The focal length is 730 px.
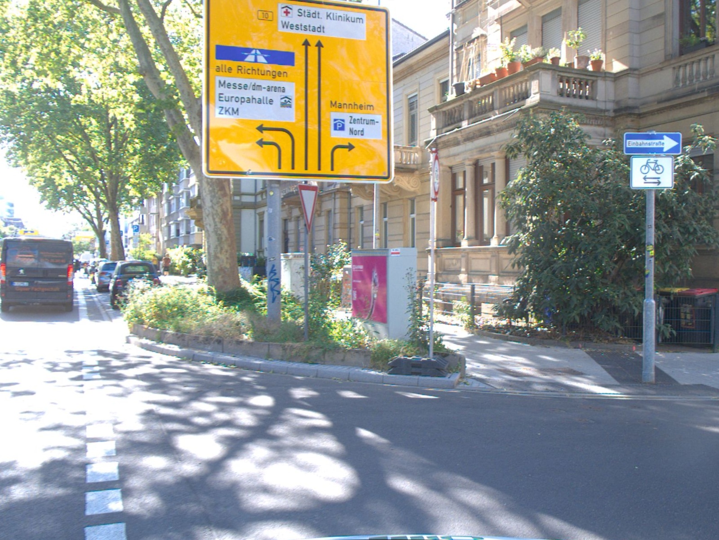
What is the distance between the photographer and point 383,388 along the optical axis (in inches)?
371

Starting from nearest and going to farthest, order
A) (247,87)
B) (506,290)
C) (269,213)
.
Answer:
1. (247,87)
2. (506,290)
3. (269,213)

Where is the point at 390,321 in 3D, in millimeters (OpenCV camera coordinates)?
(491, 766, 11432)

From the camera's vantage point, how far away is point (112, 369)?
1057cm

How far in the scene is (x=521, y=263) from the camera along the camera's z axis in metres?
14.0

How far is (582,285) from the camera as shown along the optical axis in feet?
41.5

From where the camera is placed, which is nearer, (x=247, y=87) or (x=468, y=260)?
(x=247, y=87)

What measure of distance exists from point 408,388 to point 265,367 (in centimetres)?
249

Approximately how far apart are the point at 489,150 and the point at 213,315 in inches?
303

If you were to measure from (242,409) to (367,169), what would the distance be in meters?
6.33

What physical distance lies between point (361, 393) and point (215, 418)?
235 cm

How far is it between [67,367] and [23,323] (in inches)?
364

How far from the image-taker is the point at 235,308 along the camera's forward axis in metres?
13.1

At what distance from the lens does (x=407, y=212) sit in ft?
94.6

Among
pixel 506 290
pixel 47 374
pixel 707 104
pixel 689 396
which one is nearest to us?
pixel 689 396

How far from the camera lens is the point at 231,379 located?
9.84 meters

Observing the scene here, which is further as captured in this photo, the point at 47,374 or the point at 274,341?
the point at 274,341

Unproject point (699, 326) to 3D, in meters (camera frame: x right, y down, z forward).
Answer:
(6.47, 1.01, 13.57)

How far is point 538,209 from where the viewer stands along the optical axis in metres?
13.4

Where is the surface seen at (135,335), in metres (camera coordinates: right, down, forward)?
(-4.53, 1.26, 14.92)

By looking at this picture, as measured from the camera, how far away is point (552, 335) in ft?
44.3

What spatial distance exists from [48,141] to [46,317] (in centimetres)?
3187

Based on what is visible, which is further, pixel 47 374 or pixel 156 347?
pixel 156 347
